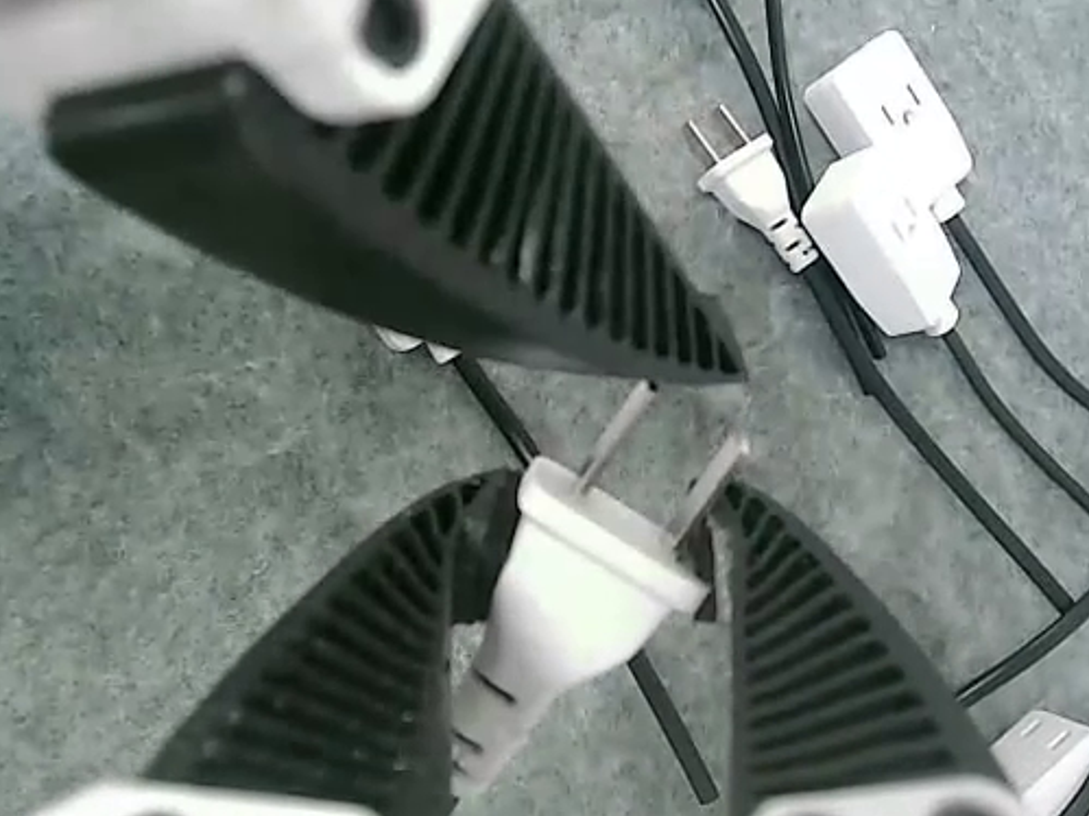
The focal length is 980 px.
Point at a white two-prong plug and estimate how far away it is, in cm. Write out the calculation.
Position in the image: (590, 579)
Opposite edges: (499, 572), (660, 623)
Size in the image = √((660 − 499)² + (623 − 572)²) = 169 px
Actual size ≈ 1.9 cm
Distance = focal length × actual size ÷ size in the image = 980 × 1.9 ÷ 169 = 11.0 cm
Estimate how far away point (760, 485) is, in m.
0.270
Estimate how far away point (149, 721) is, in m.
0.217
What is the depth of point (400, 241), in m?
0.060
